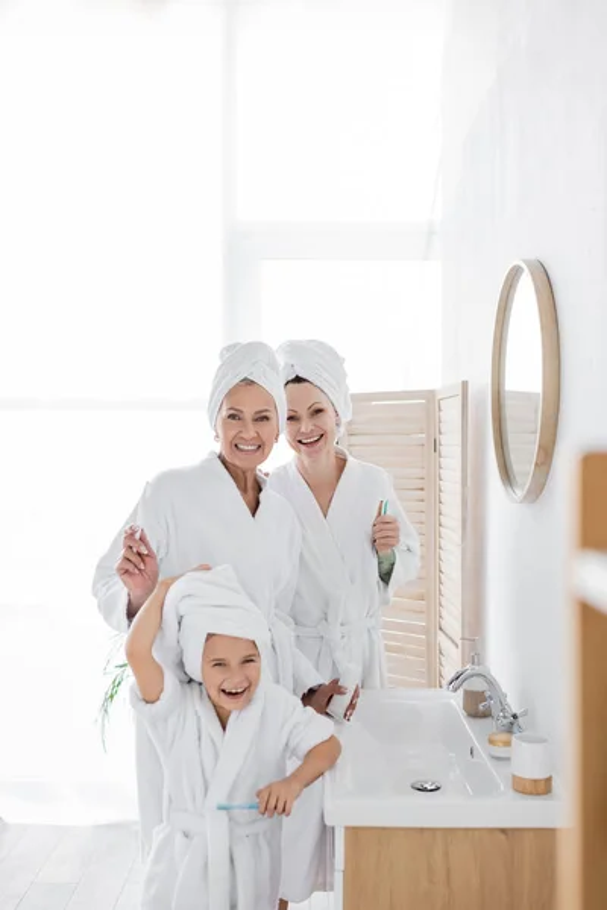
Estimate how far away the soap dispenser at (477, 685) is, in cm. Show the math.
Endpoints: (468, 637), (477, 718)
True span ~ 18.0 cm
Apparent span = sqrt((477 - 468)**2 + (718 - 637)**2) = 81 px
Focal length ~ 1030 px
Depth = focal length * true span / apparent span = 1030 * 18.0 / 81 = 228.9 cm
